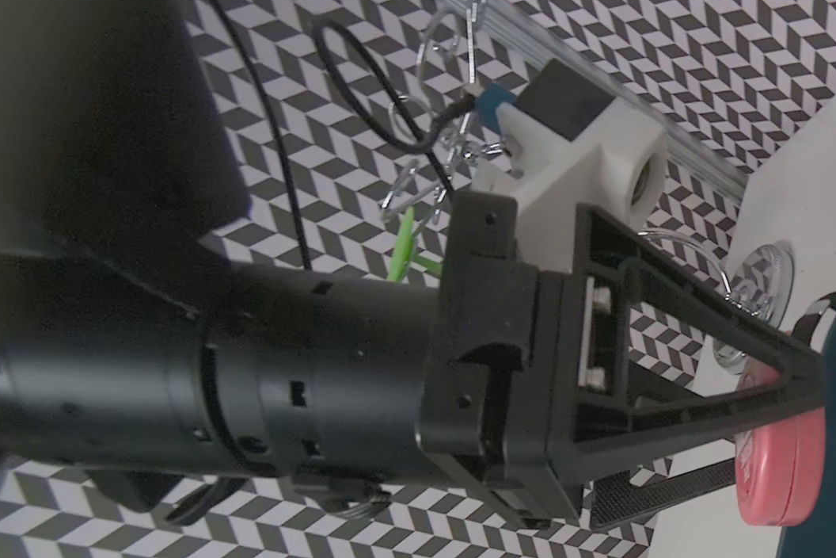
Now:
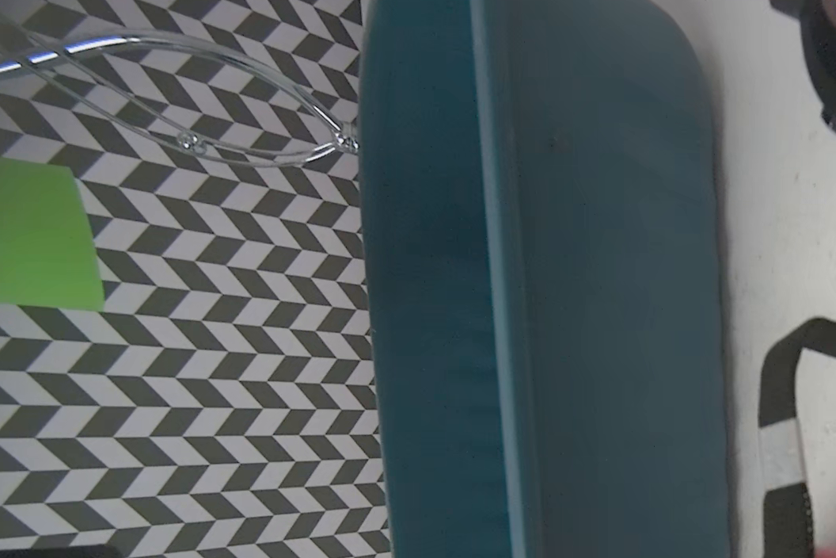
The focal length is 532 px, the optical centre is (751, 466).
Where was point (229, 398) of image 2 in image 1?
hidden
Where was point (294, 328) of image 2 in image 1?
hidden
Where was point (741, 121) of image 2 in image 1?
out of view
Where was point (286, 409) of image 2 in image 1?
hidden
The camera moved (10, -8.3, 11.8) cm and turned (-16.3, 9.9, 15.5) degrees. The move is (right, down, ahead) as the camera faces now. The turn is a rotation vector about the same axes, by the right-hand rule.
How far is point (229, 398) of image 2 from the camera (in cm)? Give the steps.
Same point in image 1: hidden, so can't triangulate
Estimated depth ≈ 48.1 cm
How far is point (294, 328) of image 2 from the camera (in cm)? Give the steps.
Same point in image 1: hidden, so can't triangulate
Estimated depth ≈ 50.6 cm
